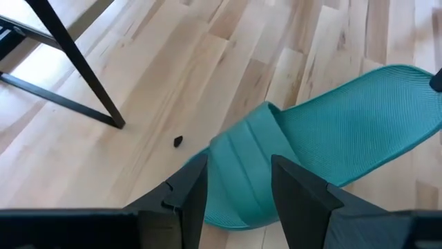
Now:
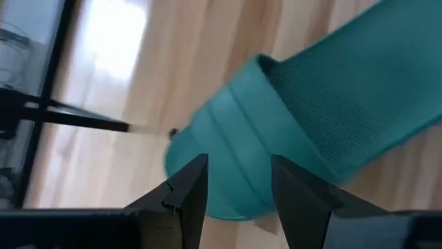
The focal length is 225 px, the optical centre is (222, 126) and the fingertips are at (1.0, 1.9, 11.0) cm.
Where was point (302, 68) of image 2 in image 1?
[299, 118]
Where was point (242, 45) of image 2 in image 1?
[243, 96]
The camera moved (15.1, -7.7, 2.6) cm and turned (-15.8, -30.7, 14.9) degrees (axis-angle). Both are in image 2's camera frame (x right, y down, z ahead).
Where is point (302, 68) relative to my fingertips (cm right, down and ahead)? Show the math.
Match in image 1: (299, 118)
Lens distortion: small
With the camera's turn undone = (299, 118) rotated by (15.8, 30.7, -14.9) degrees = (482, -21)
Parallax in x = 482 - 302 = 180 px
Pixels from centre = 482 - 222 = 260 px
Depth = (focal length · move right - pixels from centre · move ahead) / parallax = (225 · 15.1 - 260 · 2.6) / 180 = (3397.5 - 676) / 180 = 2721.5 / 180 = 15.1 cm
Right of the camera = (x - centre x) · depth / focal length = (302 - 222) · 15.1 / 225 = 5.4 cm
Down from the camera = (y - centre y) · depth / focal length = (68 - 126) · 15.1 / 225 = -3.9 cm
From the fingertips = (right, down, depth) - fingertips = (5.4, -3.9, 15.1) - (1.0, 1.9, 11.0) = (4.4, -5.8, 4.1) cm
Would closing now pinch that exact spot? no
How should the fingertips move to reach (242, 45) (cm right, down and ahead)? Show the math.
Match in image 1: (243, 96)
Lens distortion: small
With the camera's turn undone = (243, 96) rotated by (15.8, 30.7, -14.9) degrees = (372, -13)
Parallax in x = 372 - 242 = 130 px
Pixels from centre = 372 - 222 = 150 px
Depth = (focal length · move right - pixels from centre · move ahead) / parallax = (225 · 15.1 - 150 · 2.6) / 130 = (3397.5 - 390) / 130 = 3007.5 / 130 = 23.1 cm
Right of the camera = (x - centre x) · depth / focal length = (242 - 222) · 23.1 / 225 = 2.1 cm
Down from the camera = (y - centre y) · depth / focal length = (45 - 126) · 23.1 / 225 = -8.3 cm
From the fingertips = (right, down, depth) - fingertips = (2.1, -8.3, 23.1) - (1.0, 1.9, 11.0) = (1.1, -10.2, 12.1) cm
Would closing now pinch that exact spot? no
